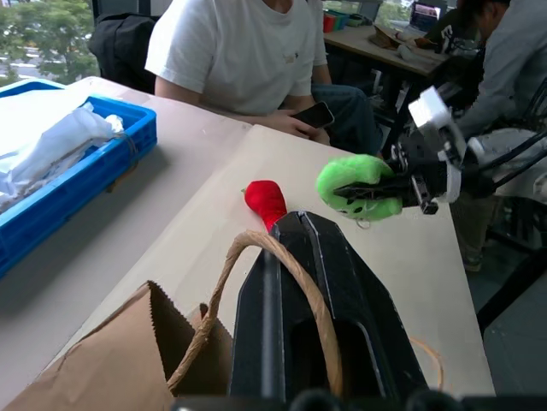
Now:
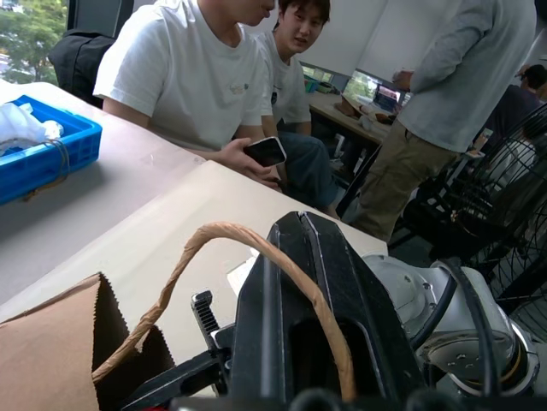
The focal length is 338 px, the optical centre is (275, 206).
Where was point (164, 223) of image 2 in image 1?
[229, 193]
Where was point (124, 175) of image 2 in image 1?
[183, 154]
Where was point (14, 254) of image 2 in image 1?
[115, 240]
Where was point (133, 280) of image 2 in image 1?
[215, 249]
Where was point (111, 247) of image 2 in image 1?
[190, 223]
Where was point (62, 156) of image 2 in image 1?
[130, 146]
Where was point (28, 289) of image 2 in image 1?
[134, 268]
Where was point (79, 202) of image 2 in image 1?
[152, 186]
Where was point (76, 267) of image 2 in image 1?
[166, 244]
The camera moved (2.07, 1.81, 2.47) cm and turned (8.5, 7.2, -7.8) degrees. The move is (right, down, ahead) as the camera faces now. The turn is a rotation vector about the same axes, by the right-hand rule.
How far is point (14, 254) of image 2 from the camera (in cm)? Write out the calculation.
Same point in image 1: (115, 240)
Lens distortion: too large to triangulate
Depth ≈ 34.3 cm
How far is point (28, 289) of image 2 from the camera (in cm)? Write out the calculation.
Same point in image 1: (134, 268)
Lens distortion: too large to triangulate
Depth ≈ 31.7 cm
